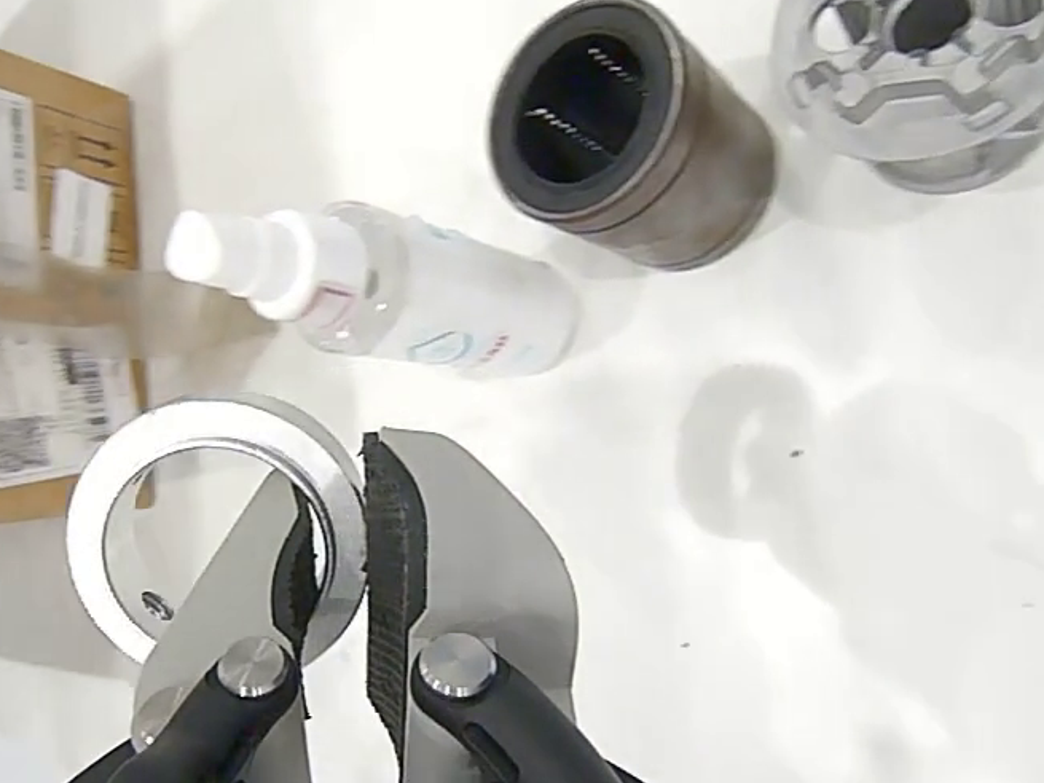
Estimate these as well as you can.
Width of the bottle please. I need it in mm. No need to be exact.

About 37 mm across.

